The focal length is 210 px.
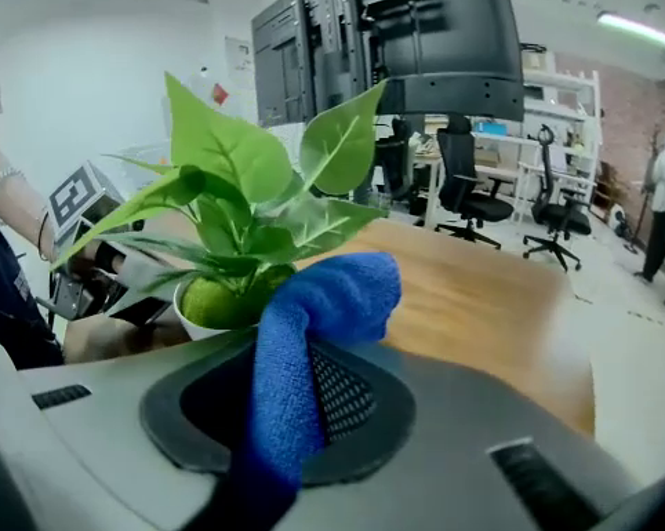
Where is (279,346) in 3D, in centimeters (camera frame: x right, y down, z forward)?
(-2.3, 3.8, 9.3)

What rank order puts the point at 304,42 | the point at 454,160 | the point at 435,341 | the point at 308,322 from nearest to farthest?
the point at 308,322 < the point at 435,341 < the point at 304,42 < the point at 454,160

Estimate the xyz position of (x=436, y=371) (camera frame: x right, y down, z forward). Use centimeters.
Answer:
(3.8, 3.8, 7.2)

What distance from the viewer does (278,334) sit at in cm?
9.6

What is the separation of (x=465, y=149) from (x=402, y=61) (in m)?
1.47

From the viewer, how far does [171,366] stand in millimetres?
58

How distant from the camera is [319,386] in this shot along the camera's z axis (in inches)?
3.72

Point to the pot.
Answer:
[196, 317]

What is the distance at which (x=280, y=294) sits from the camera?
10.6 cm

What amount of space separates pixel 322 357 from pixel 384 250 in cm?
28.8

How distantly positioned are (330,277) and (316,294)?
12 mm

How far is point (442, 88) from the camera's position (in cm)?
43.6

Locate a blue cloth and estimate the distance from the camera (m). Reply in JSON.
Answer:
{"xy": [315, 330], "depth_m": 0.107}

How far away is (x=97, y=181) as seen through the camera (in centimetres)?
10.7

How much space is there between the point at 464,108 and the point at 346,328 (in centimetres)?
64.4

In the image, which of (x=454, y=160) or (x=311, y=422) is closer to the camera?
(x=311, y=422)

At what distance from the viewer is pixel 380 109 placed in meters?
0.57

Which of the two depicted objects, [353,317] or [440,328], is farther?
[440,328]

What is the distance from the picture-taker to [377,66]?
499mm
